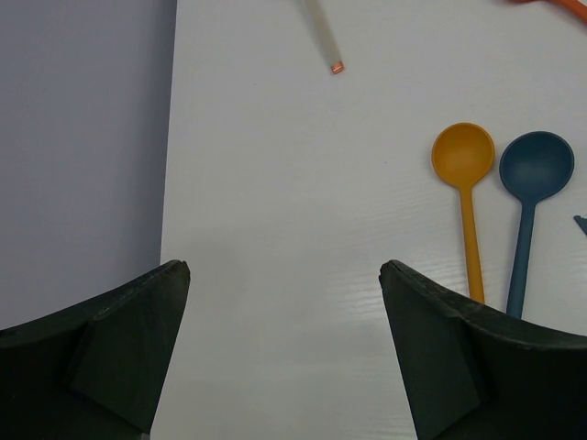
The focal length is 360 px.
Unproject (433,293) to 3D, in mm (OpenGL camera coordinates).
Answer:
(39, -19, -101)

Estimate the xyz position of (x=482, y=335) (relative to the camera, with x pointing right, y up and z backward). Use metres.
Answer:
(0.037, -0.022, -0.070)

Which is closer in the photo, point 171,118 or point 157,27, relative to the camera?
point 171,118

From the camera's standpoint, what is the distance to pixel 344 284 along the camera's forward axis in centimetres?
27.8

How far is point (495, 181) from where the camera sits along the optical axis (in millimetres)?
250

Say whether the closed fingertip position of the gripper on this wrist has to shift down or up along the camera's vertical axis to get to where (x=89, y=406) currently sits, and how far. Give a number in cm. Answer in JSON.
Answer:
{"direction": "down", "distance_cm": 2.5}

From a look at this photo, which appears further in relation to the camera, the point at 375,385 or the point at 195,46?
the point at 195,46

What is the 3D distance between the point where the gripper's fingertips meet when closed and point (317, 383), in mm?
157

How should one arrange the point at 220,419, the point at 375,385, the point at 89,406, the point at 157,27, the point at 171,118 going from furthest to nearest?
the point at 157,27 > the point at 171,118 > the point at 220,419 > the point at 375,385 > the point at 89,406

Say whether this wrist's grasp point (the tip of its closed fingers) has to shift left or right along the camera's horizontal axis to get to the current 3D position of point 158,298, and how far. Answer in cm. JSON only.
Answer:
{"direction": "left", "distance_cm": 4.0}

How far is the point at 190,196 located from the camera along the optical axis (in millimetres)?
373

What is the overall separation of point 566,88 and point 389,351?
22.1 centimetres

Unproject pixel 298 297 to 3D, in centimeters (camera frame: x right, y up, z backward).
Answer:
(0.2, -5.9, -29.2)

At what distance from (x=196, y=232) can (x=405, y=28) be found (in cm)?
27.0

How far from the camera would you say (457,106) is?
27.7cm

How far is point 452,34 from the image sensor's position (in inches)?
11.59

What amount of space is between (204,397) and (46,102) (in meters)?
0.296

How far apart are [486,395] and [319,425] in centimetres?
22.4

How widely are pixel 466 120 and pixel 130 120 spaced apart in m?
0.346

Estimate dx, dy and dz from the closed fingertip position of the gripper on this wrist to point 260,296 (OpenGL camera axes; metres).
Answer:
(-0.024, -0.045, -0.158)

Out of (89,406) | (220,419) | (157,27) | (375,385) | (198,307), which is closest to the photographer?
(89,406)

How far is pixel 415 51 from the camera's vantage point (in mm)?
305

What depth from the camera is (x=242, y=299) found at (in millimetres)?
314

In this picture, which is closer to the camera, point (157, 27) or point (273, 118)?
point (273, 118)

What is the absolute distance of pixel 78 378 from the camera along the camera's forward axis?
77 millimetres

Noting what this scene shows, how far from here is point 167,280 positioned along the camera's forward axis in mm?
129

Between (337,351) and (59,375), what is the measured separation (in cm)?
22.1
